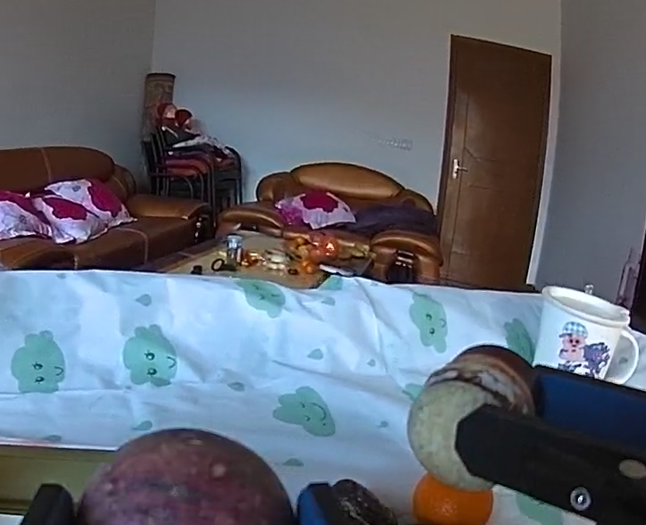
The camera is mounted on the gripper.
I want to know how far the spot at x=99, y=42 is from the camera.
=> Approximately 3.80 m
How far is the spot at x=423, y=436 from the spot at x=339, y=282?
=> Approximately 0.42 m
How much distance separates the camera from the spot at x=339, y=282?
=> Approximately 0.57 m
Which one is more distant from the lens: the spot at x=423, y=436 or the spot at x=235, y=182?
=> The spot at x=235, y=182
Compute the depth of the spot at x=210, y=76 in camera coordinates.
=> Approximately 4.59 m
Give me the range from the camera to the spot at x=285, y=94.
=> Approximately 4.51 m
Measure how far the spot at x=235, y=182 and the spot at x=285, y=94 are from each other.
=> Approximately 0.88 m
For this image, is the spot at x=252, y=62 less than 2.9 m away from the camera? Write 1 for yes and 0 for no.
=> 0
